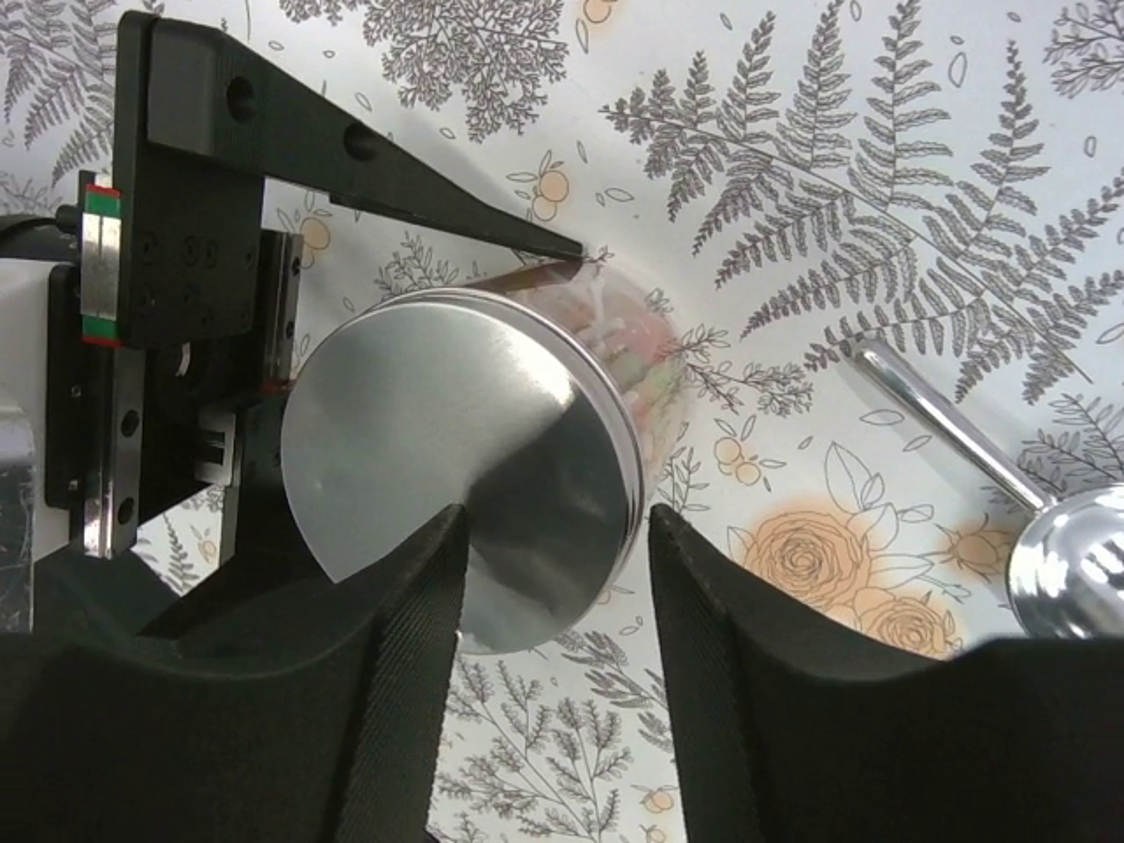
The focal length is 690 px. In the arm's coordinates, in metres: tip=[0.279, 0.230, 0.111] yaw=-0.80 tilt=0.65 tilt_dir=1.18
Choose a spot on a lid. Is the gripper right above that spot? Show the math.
Lid: at (439, 473)
Spot straight below the gripper: (556, 517)
Offset right in the image ≈ -0.026 m
Offset up in the image ≈ 0.008 m
Image right, in the arm's axes = (cos(yaw), sin(yaw)) = (cos(-0.80), sin(-0.80)) = (0.697, -0.717)
Image up, in the arm's axes = (-sin(yaw), cos(yaw)) = (0.717, 0.697)
Move = offset right × image right + offset up × image up = -0.026 × (0.697, -0.717) + 0.008 × (0.717, 0.697) = (-0.012, 0.024) m
Target = tip + move = (0.279, 0.230) + (-0.012, 0.024) = (0.267, 0.254) m
Length of the move = √((-0.012)² + 0.024²) = 0.027 m
Lined up (within 0.02 m)? 0.027 ≥ 0.02, so no
